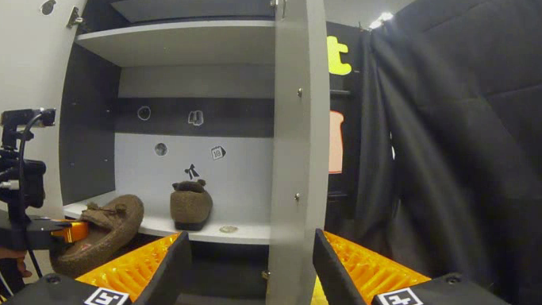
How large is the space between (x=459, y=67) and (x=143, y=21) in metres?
1.099

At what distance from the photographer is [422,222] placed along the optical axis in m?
0.821

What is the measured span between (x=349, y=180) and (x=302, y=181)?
3.139 feet

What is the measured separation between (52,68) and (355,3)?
1.368 metres

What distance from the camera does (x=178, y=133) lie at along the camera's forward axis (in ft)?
2.342

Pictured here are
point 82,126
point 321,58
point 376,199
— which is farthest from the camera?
point 376,199

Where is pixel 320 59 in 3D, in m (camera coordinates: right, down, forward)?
(0.036, -0.074, 0.168)

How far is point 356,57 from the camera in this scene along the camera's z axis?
1.142 m

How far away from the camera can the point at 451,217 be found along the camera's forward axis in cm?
69.7

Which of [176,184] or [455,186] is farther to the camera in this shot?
[455,186]

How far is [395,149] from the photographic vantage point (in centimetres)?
101.4

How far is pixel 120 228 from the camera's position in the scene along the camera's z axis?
31.7 centimetres

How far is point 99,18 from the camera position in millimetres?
484

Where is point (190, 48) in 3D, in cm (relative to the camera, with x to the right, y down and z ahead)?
(-20.3, -29.5, 56.8)

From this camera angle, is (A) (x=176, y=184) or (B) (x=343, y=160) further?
(B) (x=343, y=160)

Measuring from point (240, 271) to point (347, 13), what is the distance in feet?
4.515

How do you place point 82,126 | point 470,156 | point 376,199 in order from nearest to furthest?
point 82,126 < point 470,156 < point 376,199

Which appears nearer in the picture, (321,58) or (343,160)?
(321,58)

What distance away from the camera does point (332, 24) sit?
1.144 metres

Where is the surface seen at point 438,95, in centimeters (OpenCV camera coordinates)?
(62.9, -21.9, 77.5)

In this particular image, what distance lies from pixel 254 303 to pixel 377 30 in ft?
4.536

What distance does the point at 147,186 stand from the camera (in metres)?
0.715

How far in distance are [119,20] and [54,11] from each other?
1.022 feet
